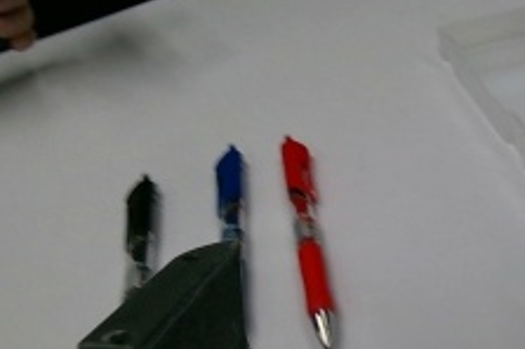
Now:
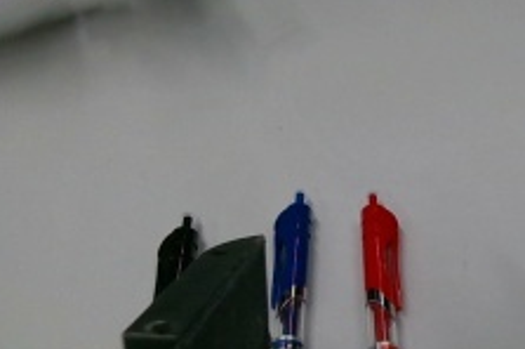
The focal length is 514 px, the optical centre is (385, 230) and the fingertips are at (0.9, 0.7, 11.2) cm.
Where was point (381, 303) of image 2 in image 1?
[300, 196]
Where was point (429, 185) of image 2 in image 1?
[330, 125]
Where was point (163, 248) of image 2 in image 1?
[131, 197]
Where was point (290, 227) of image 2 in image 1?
[227, 168]
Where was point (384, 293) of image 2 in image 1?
[301, 189]
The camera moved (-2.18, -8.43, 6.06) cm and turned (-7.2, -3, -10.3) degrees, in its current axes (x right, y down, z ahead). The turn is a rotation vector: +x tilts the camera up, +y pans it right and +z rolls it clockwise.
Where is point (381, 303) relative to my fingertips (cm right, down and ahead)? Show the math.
Match in image 1: (300, 196)
Lens distortion: small
Without the rotation = (300, 196) rotated by (7.2, 3, 10.3) degrees = (339, 119)
Disparity in y = 119 - 303 = -184 px
Pixels from centre = 119 - 230 = -111 px
Depth = (focal length * move down - pixels from centre * move ahead) / disparity = (514 * (-8.43) - (-111) * 6.06) / (-184) = (-4333.02 - (-672.66)) / (-184) = -3660.36 / (-184) = 19.9 cm
Right of the camera = (x - centre x) * depth / focal length = (381 - 385) * 19.9 / 514 = -0.2 cm
Down from the camera = (y - centre y) * depth / focal length = (303 - 230) * 19.9 / 514 = 2.8 cm
Offset = (right, down, depth) - fingertips = (-0.2, 2.8, 19.9) - (0.9, 0.7, 11.2) = (-1.1, 2.1, 8.7) cm
Between the fingers? no
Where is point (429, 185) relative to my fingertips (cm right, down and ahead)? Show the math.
Match in image 1: (330, 125)
Lens distortion: small
Without the rotation = (330, 125) rotated by (7.2, 3, 10.3) degrees = (382, 50)
Disparity in y = 50 - 185 = -135 px
Pixels from centre = 50 - 230 = -180 px
Depth = (focal length * move down - pixels from centre * move ahead) / disparity = (514 * (-8.43) - (-180) * 6.06) / (-135) = (-4333.02 - (-1090.8)) / (-135) = -3242.22 / (-135) = 24.0 cm
Right of the camera = (x - centre x) * depth / focal length = (429 - 385) * 24.0 / 514 = 2.1 cm
Down from the camera = (y - centre y) * depth / focal length = (185 - 230) * 24.0 / 514 = -2.1 cm
Offset = (right, down, depth) - fingertips = (2.1, -2.1, 24.0) - (0.9, 0.7, 11.2) = (1.2, -2.8, 12.8) cm
Between the fingers? no
